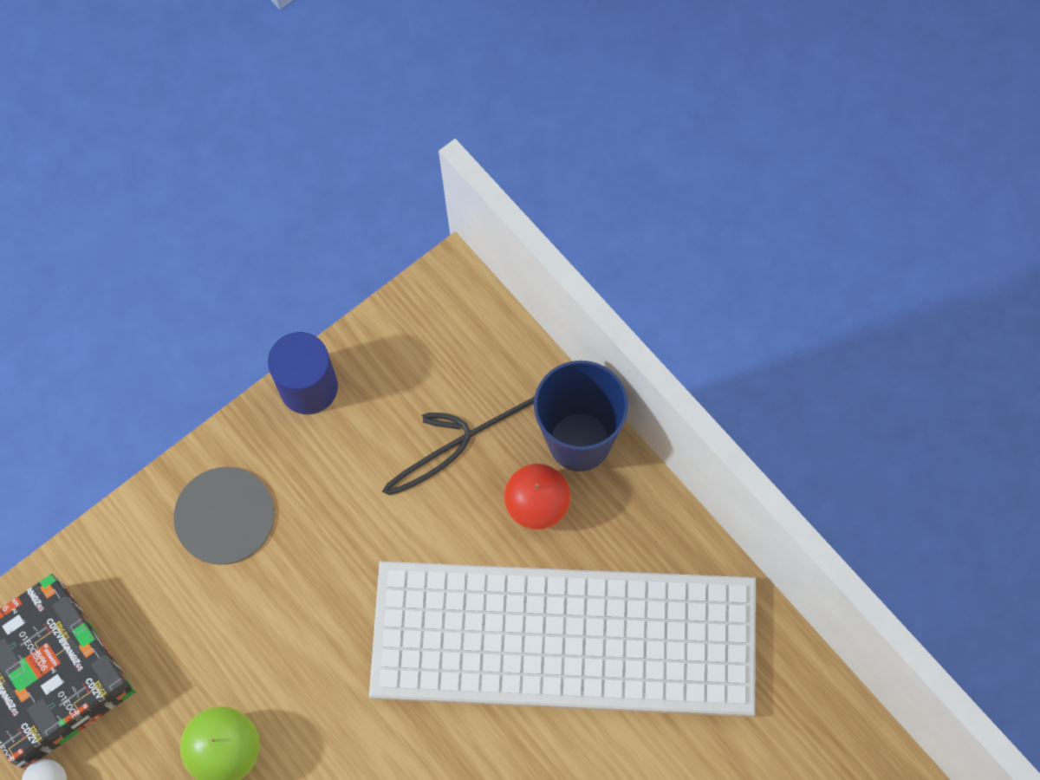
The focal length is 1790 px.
1. What distance separates the spot at x=991, y=626 from the camera, in meters?
Approximately 2.55 metres
2. What distance separates the box at x=51, y=672 from the camera, in meters?
Approximately 1.64 metres
3. What distance separates the cylinder at x=302, y=373 from the camera, in meters?
Approximately 1.71 metres
